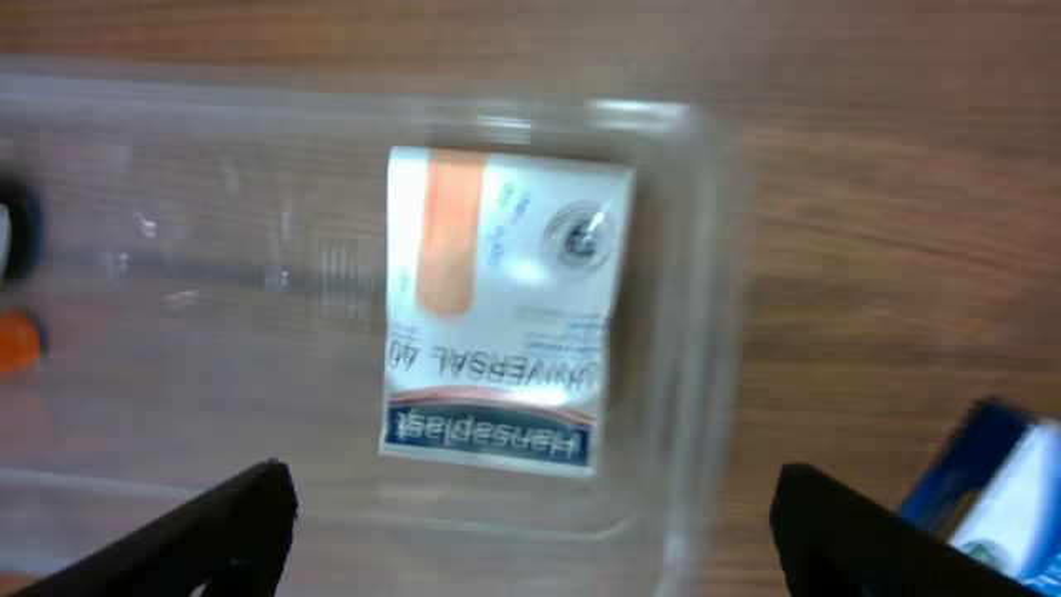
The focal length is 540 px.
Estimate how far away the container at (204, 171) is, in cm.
24.1
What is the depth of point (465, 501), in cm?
24.5
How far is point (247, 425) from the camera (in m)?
0.248
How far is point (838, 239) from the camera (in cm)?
20.7
